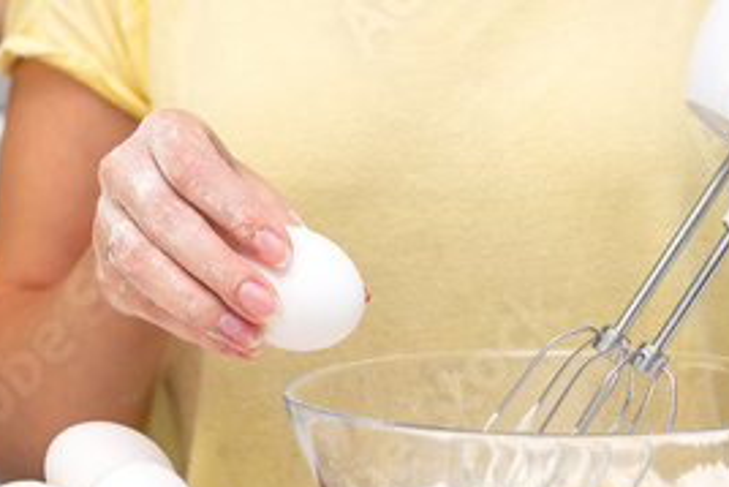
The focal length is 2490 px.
What's the minimum gripper opening that fits around the egg in hand at (314, 295)? Answer in a sentence.
A gripper closing on the egg in hand at (314, 295) needs an opening of about 4.2 centimetres.
What's the z-distance of the egg in hand at (314, 295) from the camera? Answer in a sentence.
The distance from the camera to the egg in hand at (314, 295) is 110.2 centimetres.
